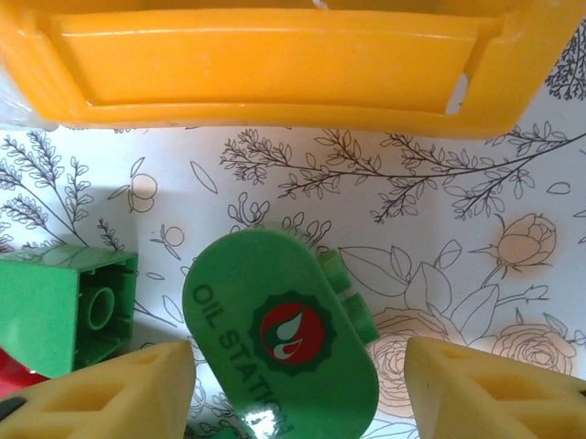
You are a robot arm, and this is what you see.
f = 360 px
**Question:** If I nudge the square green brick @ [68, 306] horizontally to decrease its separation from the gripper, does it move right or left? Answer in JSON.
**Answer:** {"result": "right"}

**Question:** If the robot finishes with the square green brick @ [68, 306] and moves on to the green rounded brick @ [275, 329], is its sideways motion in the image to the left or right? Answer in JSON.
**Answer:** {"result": "right"}

